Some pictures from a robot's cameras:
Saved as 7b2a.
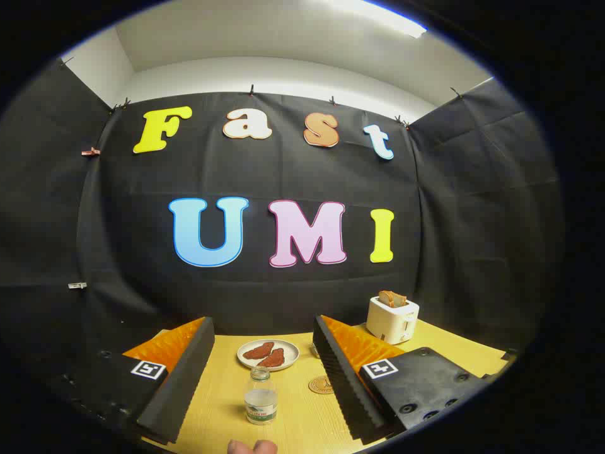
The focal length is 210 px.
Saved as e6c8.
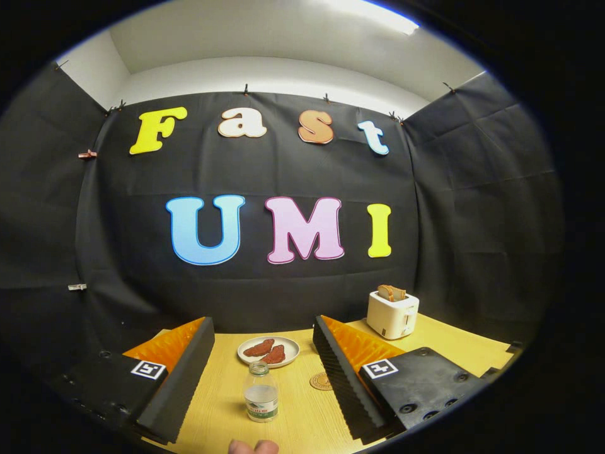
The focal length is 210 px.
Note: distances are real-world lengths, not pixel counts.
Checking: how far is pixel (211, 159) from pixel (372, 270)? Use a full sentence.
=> In the real scene, pixel (211, 159) and pixel (372, 270) are separated by 95.6 centimetres, point to point.
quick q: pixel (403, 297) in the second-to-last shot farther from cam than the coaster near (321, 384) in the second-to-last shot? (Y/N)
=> Y.
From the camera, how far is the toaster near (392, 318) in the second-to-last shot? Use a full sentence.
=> In camera coordinates, the toaster near (392, 318) in the second-to-last shot has a depth of 58.1 centimetres.
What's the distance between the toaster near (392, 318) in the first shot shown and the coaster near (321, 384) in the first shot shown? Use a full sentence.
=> The coaster near (321, 384) in the first shot shown lies at a distance from the toaster near (392, 318) in the first shot shown of about 33.6 centimetres.
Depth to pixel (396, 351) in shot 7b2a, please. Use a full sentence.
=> The z-distance from the camera to pixel (396, 351) in shot 7b2a is 8.9 centimetres.
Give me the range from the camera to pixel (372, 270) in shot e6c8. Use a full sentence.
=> Seen from the camera, pixel (372, 270) in shot e6c8 lies at a depth of 96.5 centimetres.
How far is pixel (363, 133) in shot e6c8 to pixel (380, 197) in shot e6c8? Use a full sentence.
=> As the crow flies, pixel (363, 133) in shot e6c8 to pixel (380, 197) in shot e6c8 is 48.7 centimetres.
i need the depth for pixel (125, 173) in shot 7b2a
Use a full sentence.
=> Pixel (125, 173) in shot 7b2a appears at a camera distance of 65.3 centimetres.
